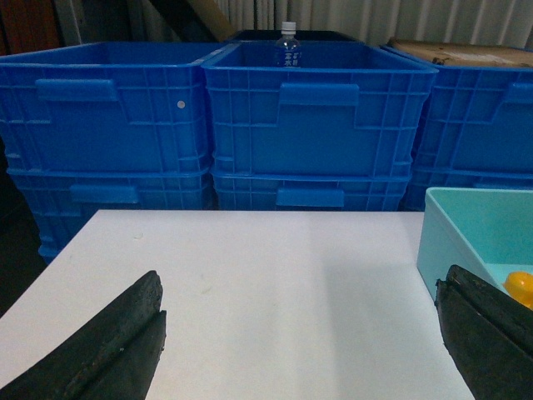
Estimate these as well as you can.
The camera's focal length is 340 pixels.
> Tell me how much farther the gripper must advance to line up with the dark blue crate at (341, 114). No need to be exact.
Looks like 40 cm.
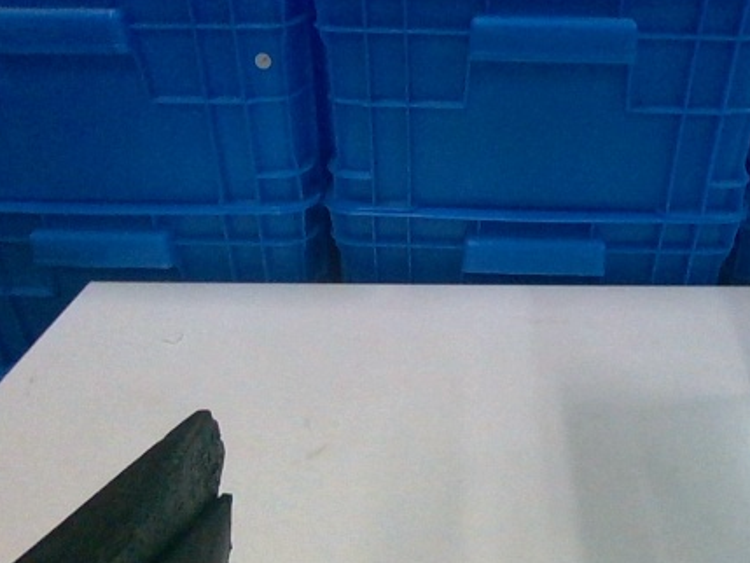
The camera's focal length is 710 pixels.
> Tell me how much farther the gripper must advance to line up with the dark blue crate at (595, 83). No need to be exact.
Looks like 40 cm.
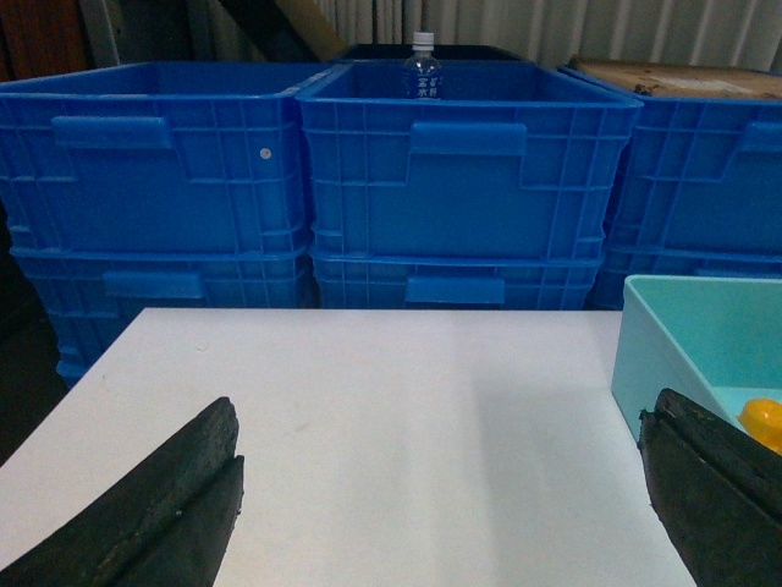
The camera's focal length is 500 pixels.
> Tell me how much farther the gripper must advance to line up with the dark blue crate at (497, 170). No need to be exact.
Looks like 40 cm.
